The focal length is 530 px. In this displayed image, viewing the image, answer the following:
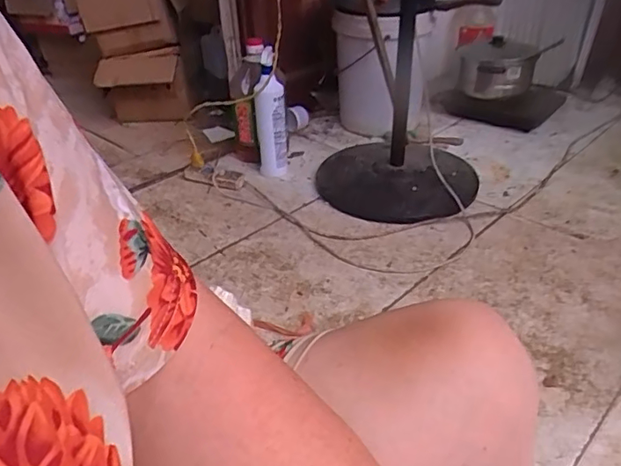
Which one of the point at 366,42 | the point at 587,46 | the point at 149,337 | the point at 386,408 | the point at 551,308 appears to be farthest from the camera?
the point at 587,46

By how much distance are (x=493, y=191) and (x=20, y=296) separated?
1436 mm

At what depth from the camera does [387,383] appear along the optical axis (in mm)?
300

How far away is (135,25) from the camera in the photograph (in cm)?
190.5

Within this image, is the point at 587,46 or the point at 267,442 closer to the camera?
the point at 267,442

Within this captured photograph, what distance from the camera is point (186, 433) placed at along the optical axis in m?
0.237

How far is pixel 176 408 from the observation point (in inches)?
9.37

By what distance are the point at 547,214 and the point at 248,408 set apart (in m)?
1.268

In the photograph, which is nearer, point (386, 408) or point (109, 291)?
point (109, 291)

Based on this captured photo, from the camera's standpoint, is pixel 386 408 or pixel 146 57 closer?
pixel 386 408

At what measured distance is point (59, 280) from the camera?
0.162 metres

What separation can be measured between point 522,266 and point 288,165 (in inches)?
29.98

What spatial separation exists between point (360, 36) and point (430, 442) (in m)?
1.568

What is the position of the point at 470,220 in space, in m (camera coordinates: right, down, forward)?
(0.400, -0.032, 1.333)

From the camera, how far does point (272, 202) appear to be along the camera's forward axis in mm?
1464

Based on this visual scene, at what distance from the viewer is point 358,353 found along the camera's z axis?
318 millimetres

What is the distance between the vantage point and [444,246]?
1.257 metres

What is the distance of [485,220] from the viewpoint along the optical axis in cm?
133.3

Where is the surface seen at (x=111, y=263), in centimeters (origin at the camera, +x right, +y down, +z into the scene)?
(-7.7, 1.2, 20.7)

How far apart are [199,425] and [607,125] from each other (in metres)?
1.845

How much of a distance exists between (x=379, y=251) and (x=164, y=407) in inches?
40.02

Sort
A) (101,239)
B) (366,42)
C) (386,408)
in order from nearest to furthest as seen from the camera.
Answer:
(101,239), (386,408), (366,42)

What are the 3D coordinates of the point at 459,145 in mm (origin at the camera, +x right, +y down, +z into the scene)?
(473, -278, 1690)
